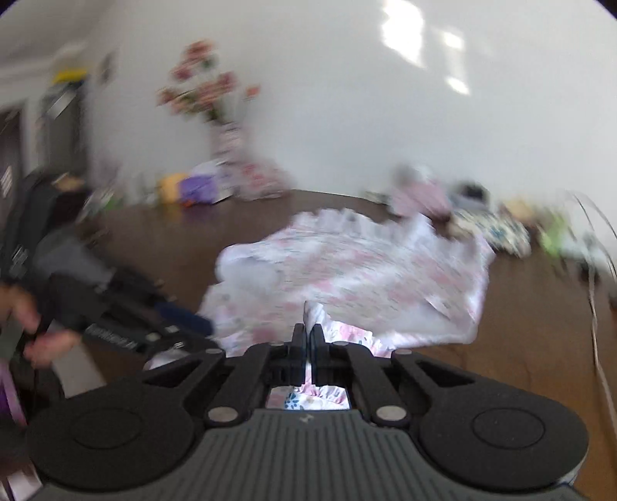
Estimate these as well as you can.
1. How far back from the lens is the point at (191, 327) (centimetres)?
21.7
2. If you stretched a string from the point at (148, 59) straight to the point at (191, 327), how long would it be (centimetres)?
195.0
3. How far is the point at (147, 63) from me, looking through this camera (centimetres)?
130.2
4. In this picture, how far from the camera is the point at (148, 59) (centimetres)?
128.2
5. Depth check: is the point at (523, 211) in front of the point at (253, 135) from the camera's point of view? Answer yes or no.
yes
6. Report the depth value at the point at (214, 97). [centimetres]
85.3
